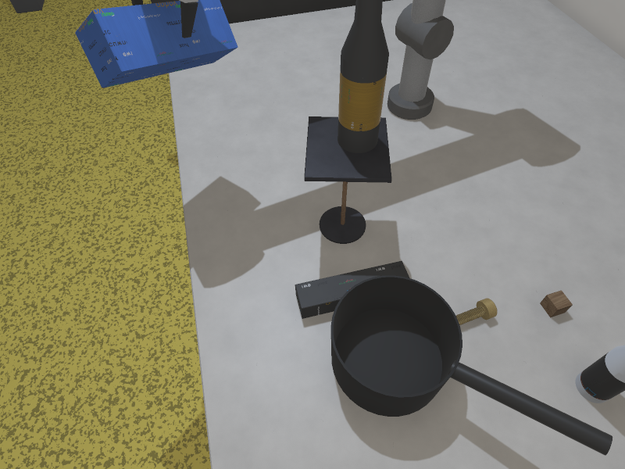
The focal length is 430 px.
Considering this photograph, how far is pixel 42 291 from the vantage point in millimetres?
1431

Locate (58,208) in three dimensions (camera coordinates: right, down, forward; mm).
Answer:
(-979, -101, 1656)

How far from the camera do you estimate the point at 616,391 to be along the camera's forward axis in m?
0.550

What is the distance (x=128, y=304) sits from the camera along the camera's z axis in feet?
4.583

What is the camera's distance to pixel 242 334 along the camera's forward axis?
0.662 metres

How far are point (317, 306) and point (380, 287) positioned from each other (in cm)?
10.1

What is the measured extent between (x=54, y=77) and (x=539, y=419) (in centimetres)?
254.4

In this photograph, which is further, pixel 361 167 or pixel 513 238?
pixel 513 238

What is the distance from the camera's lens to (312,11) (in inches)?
50.68

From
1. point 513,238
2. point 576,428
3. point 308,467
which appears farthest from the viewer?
point 513,238

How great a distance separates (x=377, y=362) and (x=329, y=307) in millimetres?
109

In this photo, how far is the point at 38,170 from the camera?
1785 millimetres

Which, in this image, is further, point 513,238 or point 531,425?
point 513,238

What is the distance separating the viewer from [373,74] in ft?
1.728

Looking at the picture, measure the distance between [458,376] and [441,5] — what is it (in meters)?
0.658

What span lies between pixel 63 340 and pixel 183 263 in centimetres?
42.4

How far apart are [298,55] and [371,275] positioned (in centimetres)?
72.6

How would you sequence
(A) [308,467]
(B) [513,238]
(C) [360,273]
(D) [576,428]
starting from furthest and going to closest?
1. (B) [513,238]
2. (C) [360,273]
3. (A) [308,467]
4. (D) [576,428]

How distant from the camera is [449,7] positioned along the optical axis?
1.291 meters

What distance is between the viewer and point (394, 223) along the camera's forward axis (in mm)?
790

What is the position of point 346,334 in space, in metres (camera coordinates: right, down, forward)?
(0.052, 0.152, 0.655)

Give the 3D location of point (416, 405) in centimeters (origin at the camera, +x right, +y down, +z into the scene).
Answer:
(13.3, 21.9, 54.9)

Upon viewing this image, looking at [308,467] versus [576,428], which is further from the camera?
[308,467]
